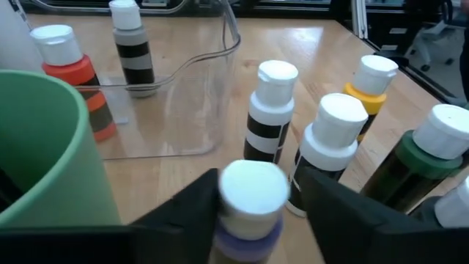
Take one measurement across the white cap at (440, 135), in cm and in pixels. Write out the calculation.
Real size ≈ 3.2 cm
Edge pixels: (440, 104), (440, 158)
Size in the image = 158 − 104 = 54 px
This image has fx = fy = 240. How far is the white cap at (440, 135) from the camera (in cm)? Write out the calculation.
Depth = focal length × real size ÷ size in the image = 240 × 3.2 ÷ 54 = 14.2 cm
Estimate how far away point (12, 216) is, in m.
0.055
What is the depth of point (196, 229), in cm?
6.9
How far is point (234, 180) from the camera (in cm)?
9.1
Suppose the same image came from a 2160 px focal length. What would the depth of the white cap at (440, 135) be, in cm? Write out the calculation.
Depth = focal length × real size ÷ size in the image = 2160 × 3.2 ÷ 54 = 128.0 cm
